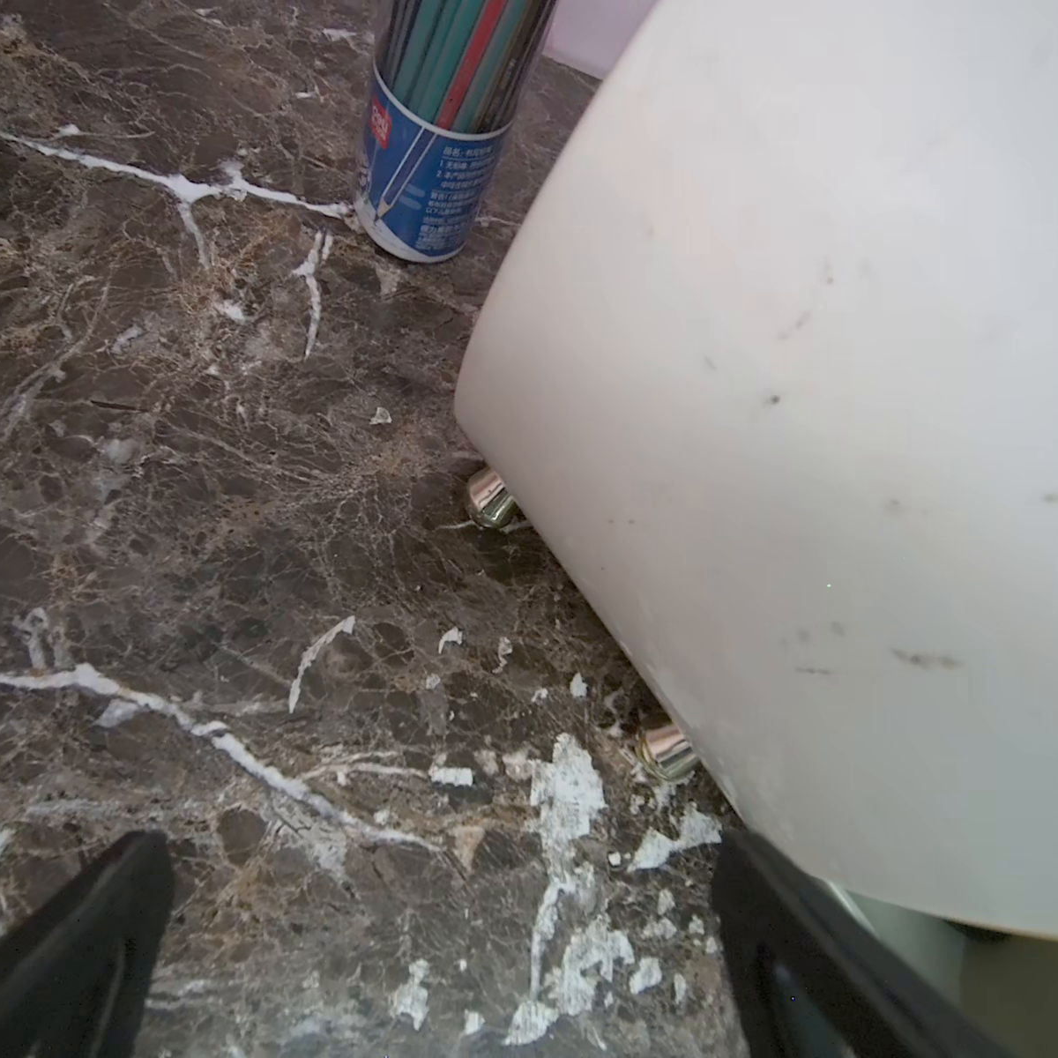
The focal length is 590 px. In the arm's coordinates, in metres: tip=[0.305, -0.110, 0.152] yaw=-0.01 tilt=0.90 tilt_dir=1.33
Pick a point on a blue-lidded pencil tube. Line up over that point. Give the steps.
Blue-lidded pencil tube: at (457, 49)
Spot straight below the gripper: (334, 825)
Gap right in the picture ≈ 0.016 m
Gap up in the picture ≈ 0.249 m
Picture right, in the arm's axes = (cos(yaw), sin(yaw)) = (cos(-0.01), sin(-0.01)) = (1.000, -0.010)
Picture up, in the arm's axes = (-sin(yaw), cos(yaw)) = (0.010, 1.000)
Move = gap right × picture right + gap up × picture up = 0.016 × (1.000, -0.010) + 0.249 × (0.010, 1.000) = (0.018, 0.249) m
Target = tip + move = (0.305, -0.110) + (0.018, 0.249) = (0.323, 0.139) m
Distance to move = √(0.018² + 0.249²) = 0.250 m
Lined up before moving (within 0.02 m)? 0.250 ≥ 0.02, so no
